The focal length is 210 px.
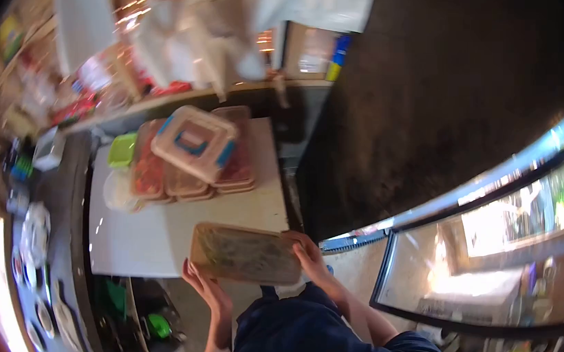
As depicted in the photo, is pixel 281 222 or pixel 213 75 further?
pixel 281 222

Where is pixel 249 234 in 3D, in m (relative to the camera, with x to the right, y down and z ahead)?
(-0.074, 0.132, 0.460)

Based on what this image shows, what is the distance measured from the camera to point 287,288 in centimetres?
139.0

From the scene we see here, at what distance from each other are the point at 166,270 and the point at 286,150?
1.07m

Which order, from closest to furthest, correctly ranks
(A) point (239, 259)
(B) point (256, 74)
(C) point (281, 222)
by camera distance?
1. (A) point (239, 259)
2. (B) point (256, 74)
3. (C) point (281, 222)

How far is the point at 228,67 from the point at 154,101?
375 mm

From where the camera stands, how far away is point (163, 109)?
2.307ft

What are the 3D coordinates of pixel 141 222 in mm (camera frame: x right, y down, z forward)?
(-448, 148, 553)

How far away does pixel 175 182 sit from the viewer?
56.3 cm

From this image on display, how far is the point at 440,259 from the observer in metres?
1.52

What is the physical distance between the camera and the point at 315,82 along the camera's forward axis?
0.74m

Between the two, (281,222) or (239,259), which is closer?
(239,259)

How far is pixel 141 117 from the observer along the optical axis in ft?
2.26

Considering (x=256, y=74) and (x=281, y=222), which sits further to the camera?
(x=281, y=222)

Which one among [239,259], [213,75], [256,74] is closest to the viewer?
[239,259]

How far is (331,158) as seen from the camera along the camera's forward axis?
0.86 meters

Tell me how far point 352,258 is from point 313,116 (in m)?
1.11

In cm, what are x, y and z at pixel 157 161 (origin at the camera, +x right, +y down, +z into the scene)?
(-37.2, -4.4, 55.1)

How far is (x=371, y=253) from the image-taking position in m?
1.45

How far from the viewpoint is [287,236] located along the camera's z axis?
1.564 feet

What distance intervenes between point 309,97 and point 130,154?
745mm

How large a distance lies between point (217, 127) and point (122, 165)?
363mm

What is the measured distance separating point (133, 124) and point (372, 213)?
94.8cm
